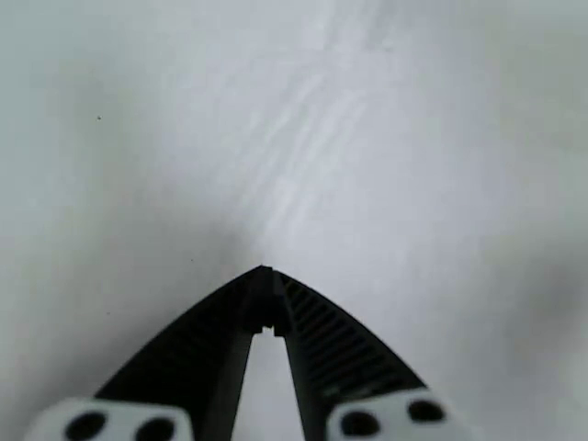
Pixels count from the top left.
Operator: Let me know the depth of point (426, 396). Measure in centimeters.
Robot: 7.8 cm
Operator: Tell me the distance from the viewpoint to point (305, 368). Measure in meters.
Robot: 0.091 m
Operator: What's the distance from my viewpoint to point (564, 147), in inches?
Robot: 7.1 in
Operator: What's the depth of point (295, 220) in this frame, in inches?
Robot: 6.8 in
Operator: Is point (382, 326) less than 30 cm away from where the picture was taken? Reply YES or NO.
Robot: YES
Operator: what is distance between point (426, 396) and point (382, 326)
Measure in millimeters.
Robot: 83 mm
